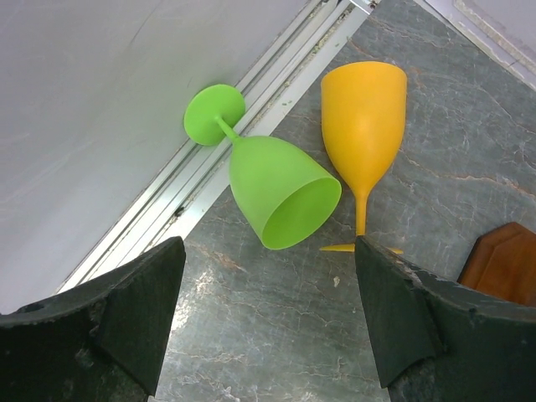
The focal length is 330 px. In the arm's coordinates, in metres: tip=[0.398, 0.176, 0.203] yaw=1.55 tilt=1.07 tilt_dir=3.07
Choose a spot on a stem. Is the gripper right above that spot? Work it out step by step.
Stem: pixel (231, 134)
Going straight down, the gripper lands at: (254, 254)
Error right in the image ≈ -0.025 m
Error up in the image ≈ 0.124 m
Image right, in the arm's axes = (cos(yaw), sin(yaw)) = (cos(1.55), sin(1.55)) = (0.021, 1.000)
Image up, in the arm's axes = (-sin(yaw), cos(yaw)) = (-1.000, 0.021)
Move = error right × image right + error up × image up = -0.025 × (0.021, 1.000) + 0.124 × (-1.000, 0.021) = (-0.125, -0.022) m
Goal = tip + move = (0.398, 0.176) + (-0.125, -0.022) = (0.273, 0.154) m
Distance to move = √((-0.125)² + (-0.022)²) = 0.127 m
Lined up (within 0.02 m)? 0.127 ≥ 0.02, so no
